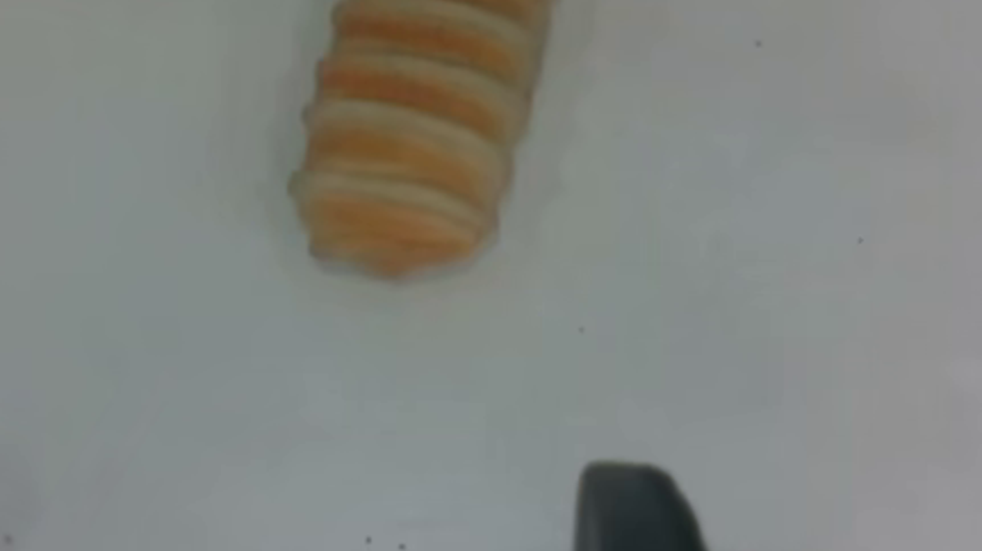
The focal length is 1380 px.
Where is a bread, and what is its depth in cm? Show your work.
Position in the image: (427, 76)
Endpoints: (333, 15), (537, 72)
Span in pixels = sqrt((537 - 333)**2 + (72 - 15)**2) = 212 px
True span ~ 6.3 cm
Depth = focal length * true span / span in pixels = 1380 * 6.3 / 212 = 41.0 cm
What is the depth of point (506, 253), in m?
0.423
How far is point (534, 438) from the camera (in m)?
0.407
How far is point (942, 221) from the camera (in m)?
0.415
